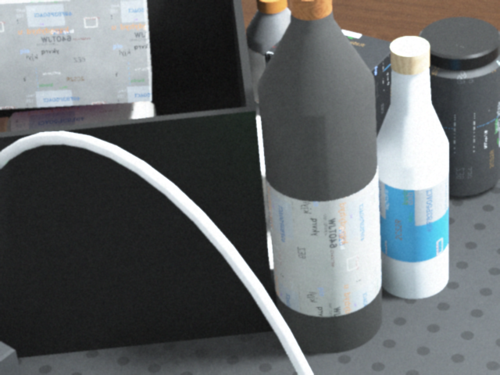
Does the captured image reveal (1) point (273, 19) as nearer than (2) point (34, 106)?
No

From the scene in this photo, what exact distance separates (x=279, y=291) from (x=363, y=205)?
11.8 centimetres

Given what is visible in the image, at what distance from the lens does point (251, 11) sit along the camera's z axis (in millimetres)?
3508

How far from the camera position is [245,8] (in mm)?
3520

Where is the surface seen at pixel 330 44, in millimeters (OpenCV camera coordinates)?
(58, -103, 1025)

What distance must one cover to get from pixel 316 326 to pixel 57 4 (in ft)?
1.171

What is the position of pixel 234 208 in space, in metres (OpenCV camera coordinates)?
(-0.012, 0.017, 1.116)

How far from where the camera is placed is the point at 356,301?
1.139 meters

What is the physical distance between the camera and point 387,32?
3.371m

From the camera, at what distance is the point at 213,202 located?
111.1 centimetres

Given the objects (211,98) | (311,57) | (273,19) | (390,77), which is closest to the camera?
(311,57)

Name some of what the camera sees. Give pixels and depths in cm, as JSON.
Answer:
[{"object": "jar", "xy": [466, 99], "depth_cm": 125.4}]

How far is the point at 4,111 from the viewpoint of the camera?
1.505 meters

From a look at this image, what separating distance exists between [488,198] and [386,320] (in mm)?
194

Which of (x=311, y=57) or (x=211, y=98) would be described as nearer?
(x=311, y=57)

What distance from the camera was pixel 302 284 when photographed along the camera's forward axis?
1.128 meters

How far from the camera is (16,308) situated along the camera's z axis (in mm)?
1159

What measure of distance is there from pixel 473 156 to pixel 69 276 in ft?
1.283
